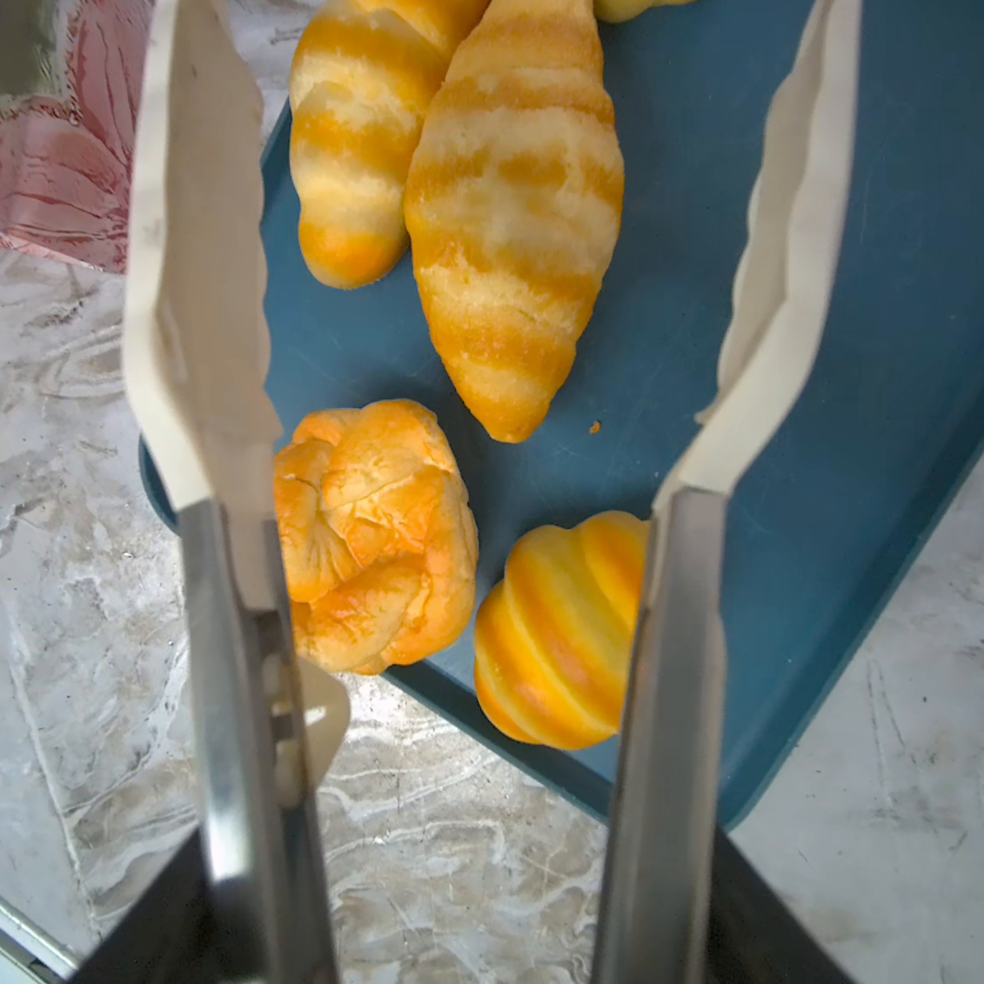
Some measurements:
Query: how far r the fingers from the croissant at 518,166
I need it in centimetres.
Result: ~14.7 cm
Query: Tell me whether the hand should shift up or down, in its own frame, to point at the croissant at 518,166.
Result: up
